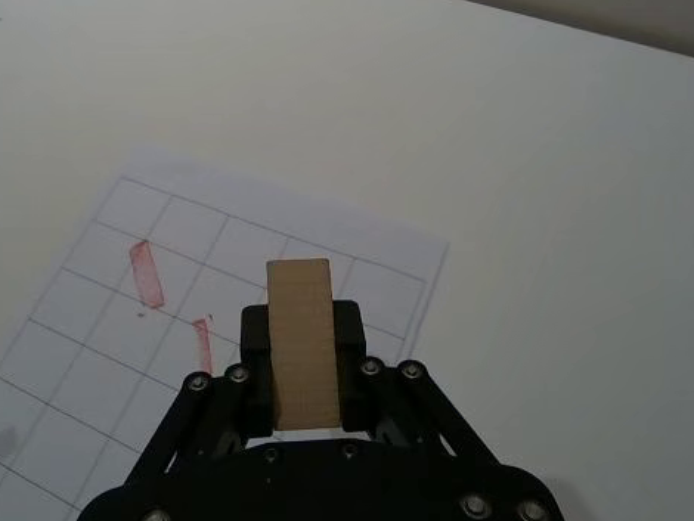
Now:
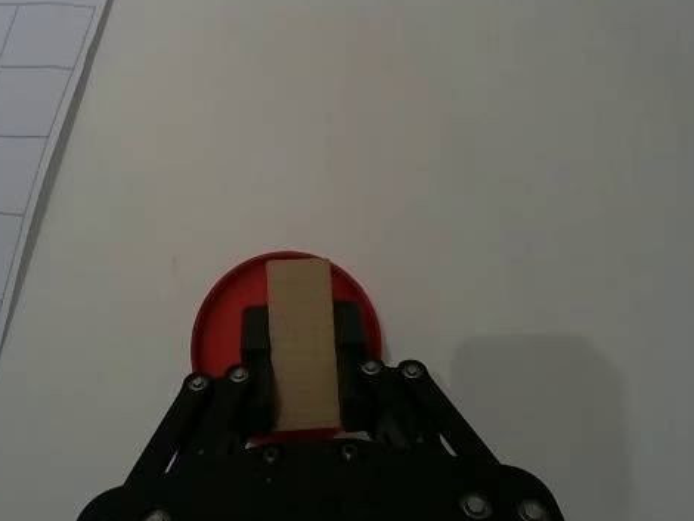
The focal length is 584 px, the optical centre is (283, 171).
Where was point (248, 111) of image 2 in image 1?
[556, 418]
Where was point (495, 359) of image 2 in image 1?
out of view
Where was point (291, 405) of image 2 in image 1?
moved
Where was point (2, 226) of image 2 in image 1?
hidden
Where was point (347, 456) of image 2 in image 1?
on the gripper
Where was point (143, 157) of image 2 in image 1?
hidden
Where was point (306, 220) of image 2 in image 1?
out of view
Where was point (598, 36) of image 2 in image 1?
out of view
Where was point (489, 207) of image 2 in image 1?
out of view
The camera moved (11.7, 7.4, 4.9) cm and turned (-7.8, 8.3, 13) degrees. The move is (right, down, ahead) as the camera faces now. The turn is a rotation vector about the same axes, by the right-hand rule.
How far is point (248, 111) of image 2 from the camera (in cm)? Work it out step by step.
Match in image 1: (556, 418)
Lens distortion: small
Without the rotation = (556, 418) rotated by (7.8, -8.3, -13) degrees = (486, 267)
Parallax in x = 486 - 248 = 238 px
Pixels from centre = 486 - 283 = 203 px
Depth = (focal length * move right - pixels from centre * move ahead) / parallax = (584 * 11.7 - 203 * 4.9) / 238 = (6832.8 - 994.7) / 238 = 5838.1 / 238 = 24.5 cm
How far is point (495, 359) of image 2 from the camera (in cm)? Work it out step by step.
Match in image 1: out of view, so can't triangulate
Depth by eye ≈ 19.8 cm
